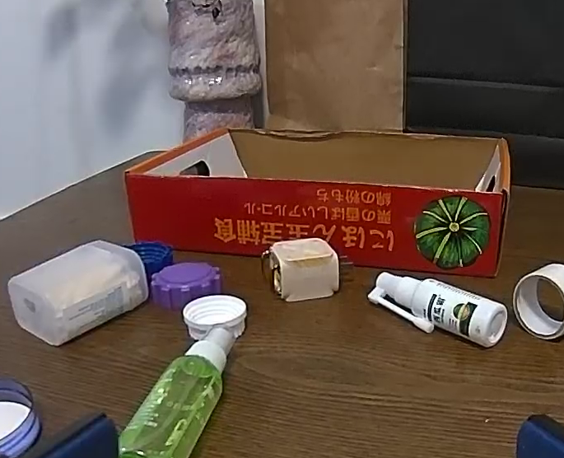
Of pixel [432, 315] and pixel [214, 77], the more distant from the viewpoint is pixel [214, 77].
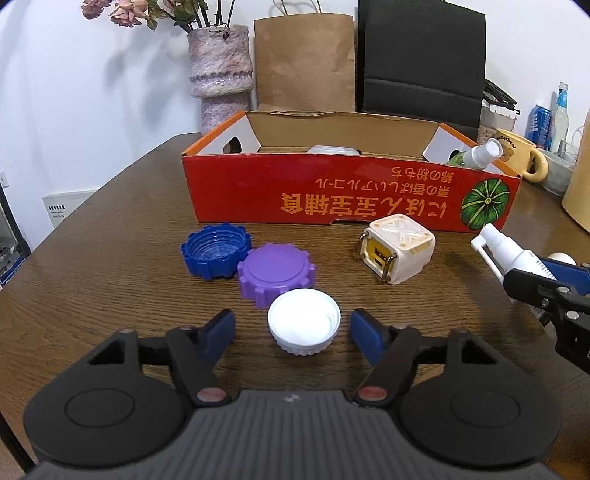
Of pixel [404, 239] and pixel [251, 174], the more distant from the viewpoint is pixel [251, 174].
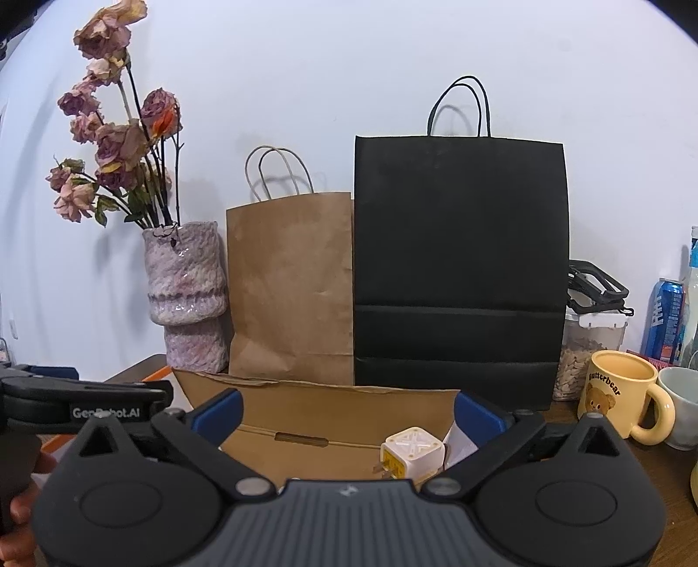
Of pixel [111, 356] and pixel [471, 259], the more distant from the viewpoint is pixel [111, 356].
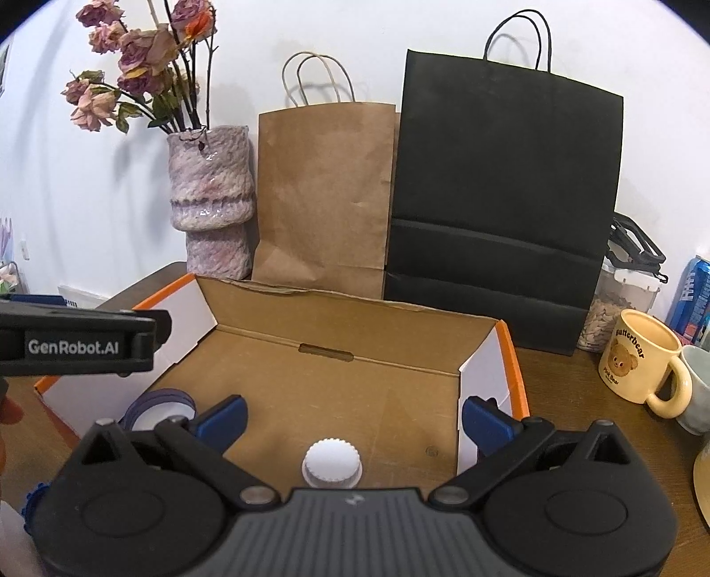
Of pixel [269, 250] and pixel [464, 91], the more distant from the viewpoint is pixel [269, 250].
